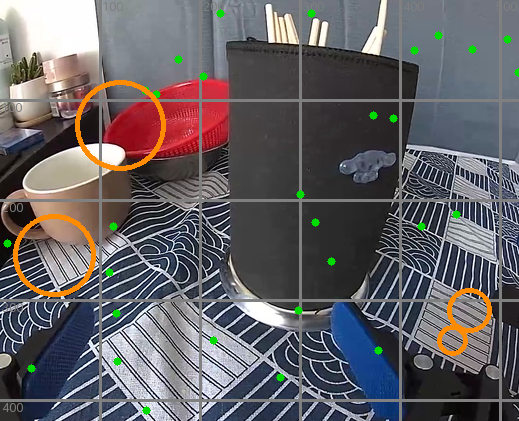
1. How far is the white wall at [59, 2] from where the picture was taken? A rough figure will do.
0.30 meters.
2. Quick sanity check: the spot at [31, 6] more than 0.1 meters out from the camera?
Yes.
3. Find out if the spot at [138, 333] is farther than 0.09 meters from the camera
Yes.
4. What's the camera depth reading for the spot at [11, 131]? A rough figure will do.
0.29 meters.
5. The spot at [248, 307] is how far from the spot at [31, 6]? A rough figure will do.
0.56 meters.
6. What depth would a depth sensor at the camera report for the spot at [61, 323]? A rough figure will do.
0.07 meters.
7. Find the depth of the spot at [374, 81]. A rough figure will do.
0.11 meters.
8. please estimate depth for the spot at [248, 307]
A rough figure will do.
0.19 meters.
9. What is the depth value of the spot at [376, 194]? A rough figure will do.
0.14 meters.
